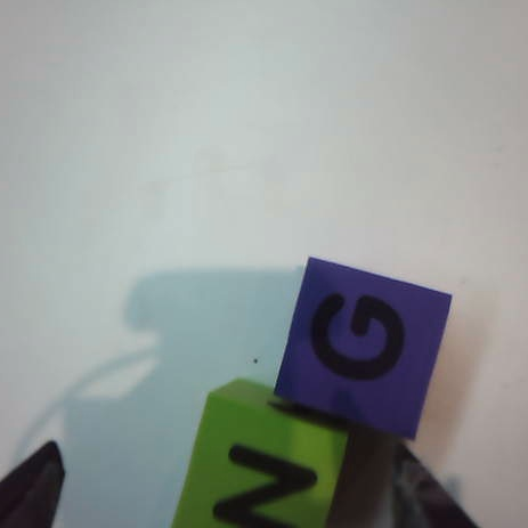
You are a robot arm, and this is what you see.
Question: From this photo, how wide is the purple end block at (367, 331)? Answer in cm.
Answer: That'd be about 4.8cm.

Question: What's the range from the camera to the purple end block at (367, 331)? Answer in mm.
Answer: Roughly 175mm.

